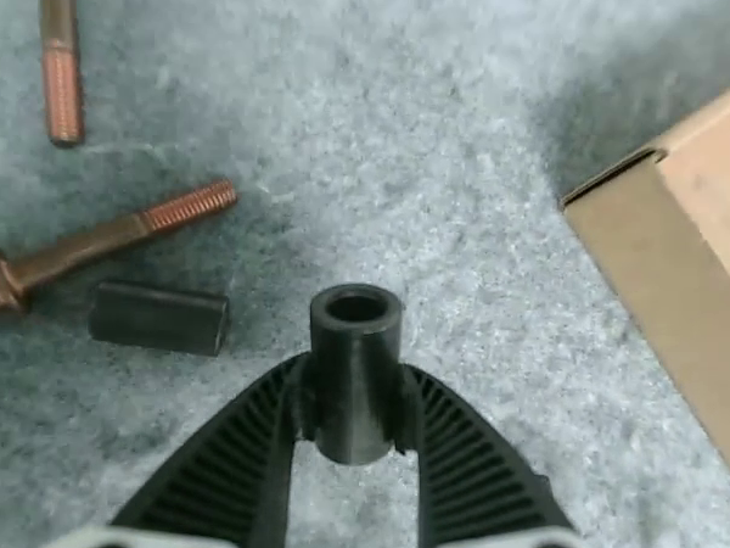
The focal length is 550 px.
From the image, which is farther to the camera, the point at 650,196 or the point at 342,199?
the point at 342,199

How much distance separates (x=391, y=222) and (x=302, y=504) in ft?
0.302

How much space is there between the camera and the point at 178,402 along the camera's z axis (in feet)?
0.524

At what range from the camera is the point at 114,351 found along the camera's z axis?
159 mm

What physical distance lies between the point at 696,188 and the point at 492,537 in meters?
0.184

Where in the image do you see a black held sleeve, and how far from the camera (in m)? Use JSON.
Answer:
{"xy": [355, 345], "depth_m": 0.107}

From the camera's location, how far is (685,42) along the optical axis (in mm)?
230

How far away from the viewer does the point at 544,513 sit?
0.081m

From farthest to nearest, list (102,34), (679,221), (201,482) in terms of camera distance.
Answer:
(102,34) > (679,221) > (201,482)

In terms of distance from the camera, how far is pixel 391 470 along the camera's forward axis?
6.60 inches

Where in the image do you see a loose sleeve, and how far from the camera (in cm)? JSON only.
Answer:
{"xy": [159, 317], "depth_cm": 15.1}

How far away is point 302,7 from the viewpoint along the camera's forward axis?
7.73 inches

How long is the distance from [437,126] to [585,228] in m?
0.064

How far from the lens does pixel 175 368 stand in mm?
162

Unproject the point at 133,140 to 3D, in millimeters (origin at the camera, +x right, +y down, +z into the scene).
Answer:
(-72, -42, 174)

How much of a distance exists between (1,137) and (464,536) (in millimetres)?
169

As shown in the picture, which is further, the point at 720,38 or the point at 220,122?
the point at 720,38

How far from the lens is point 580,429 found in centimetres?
18.3

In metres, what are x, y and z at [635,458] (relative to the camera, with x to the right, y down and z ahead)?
(0.092, 0.063, 0.184)
